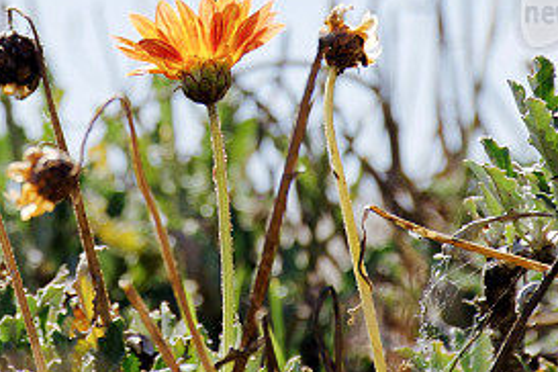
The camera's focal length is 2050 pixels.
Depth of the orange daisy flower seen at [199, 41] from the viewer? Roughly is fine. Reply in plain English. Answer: Maybe 0.59 m.
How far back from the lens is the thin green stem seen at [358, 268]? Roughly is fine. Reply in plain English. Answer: The camera is 0.61 m from the thin green stem seen at [358, 268].
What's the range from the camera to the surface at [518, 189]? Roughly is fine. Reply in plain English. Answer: I'd say 0.68 m.
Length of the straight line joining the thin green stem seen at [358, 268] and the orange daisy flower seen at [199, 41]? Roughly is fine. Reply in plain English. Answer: ~0.08 m
